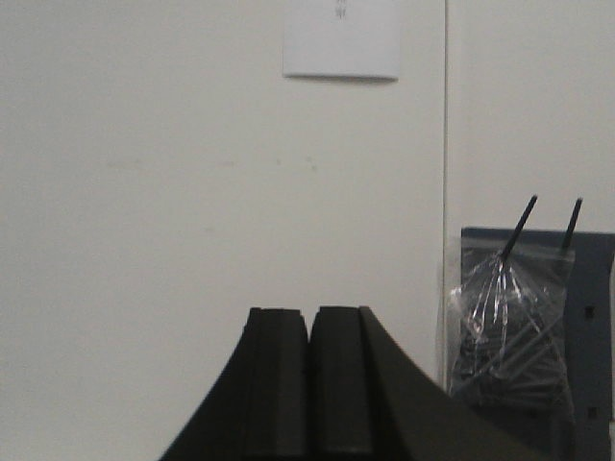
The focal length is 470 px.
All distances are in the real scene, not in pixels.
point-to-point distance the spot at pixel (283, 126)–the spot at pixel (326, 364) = 76 cm
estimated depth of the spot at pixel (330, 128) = 82 cm
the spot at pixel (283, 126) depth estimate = 82 cm
